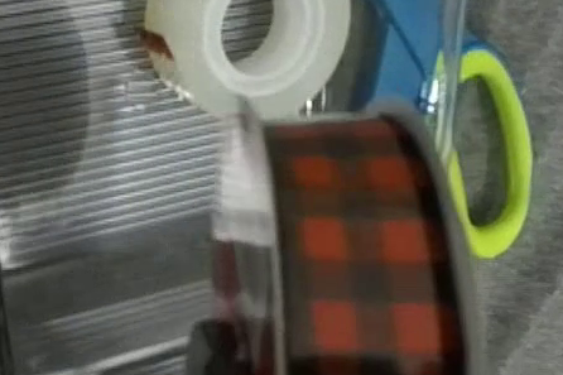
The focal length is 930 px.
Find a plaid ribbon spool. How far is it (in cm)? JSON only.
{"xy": [336, 253], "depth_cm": 13.9}
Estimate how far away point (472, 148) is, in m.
0.329
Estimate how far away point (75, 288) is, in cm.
28.5
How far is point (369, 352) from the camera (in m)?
0.134
